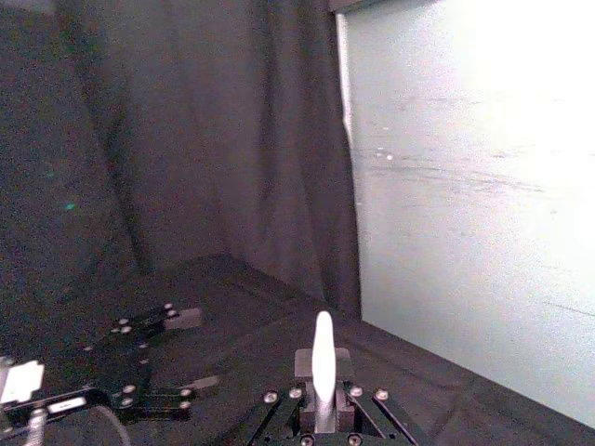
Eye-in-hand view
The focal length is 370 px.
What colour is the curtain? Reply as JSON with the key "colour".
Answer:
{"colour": "black"}
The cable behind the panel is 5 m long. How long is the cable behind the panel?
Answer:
5 m long
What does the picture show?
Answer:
A gripper holds a white, rounded object upright over a dark cloth, with another black gripper at the left, a dark curtain behind and a pale panel on the right.
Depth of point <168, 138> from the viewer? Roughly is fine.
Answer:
72 centimetres
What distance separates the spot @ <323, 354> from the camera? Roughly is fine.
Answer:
14 centimetres
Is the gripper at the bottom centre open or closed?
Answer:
The gripper looks closed, holding a white, rounded object upright.
